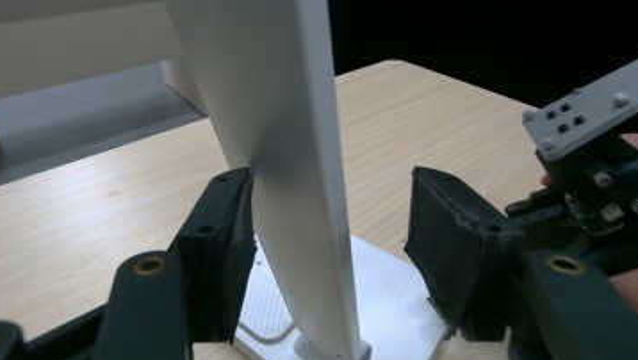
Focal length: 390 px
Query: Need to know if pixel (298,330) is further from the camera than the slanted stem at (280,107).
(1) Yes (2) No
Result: (1) Yes
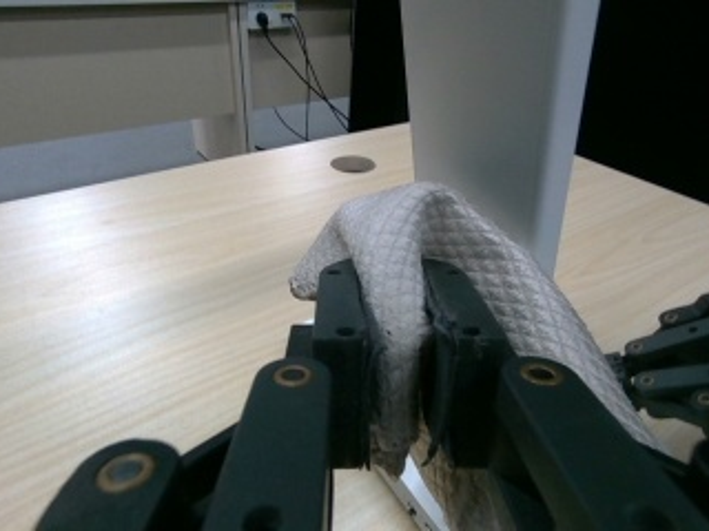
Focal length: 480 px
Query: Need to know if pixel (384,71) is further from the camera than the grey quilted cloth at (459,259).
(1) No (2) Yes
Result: (2) Yes
